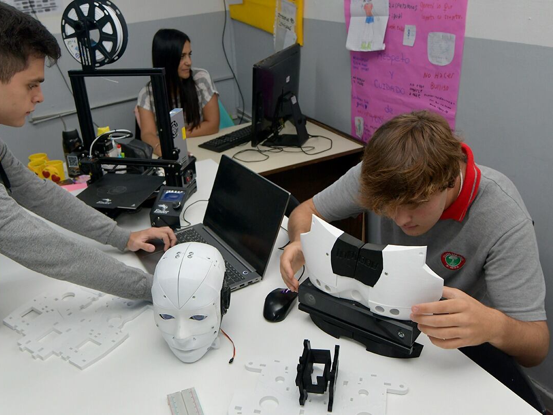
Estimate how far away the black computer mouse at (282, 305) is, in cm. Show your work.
Edge pixels: (263, 304), (294, 304)
Real size ≈ 7.4 cm
Apparent size = 294 − 263 = 31 px
Focal length ≈ 490 px
Depth = focal length × real size ÷ apparent size = 490 × 7.4 ÷ 31 = 117.0 cm
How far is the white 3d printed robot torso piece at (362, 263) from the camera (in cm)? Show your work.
Edge pixels: (302, 253), (442, 292)
Real size ≈ 28.2 cm
Apparent size = √((442 − 302)² + (292 − 253)²) = 145 px
Depth = focal length × real size ÷ apparent size = 490 × 28.2 ÷ 145 = 95.3 cm
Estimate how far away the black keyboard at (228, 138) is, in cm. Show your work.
Edge pixels: (199, 147), (252, 127)
Real size ≈ 29.1 cm
Apparent size = √((252 − 199)² + (147 − 127)²) = 57 px
Depth = focal length × real size ÷ apparent size = 490 × 29.1 ÷ 57 = 250.2 cm
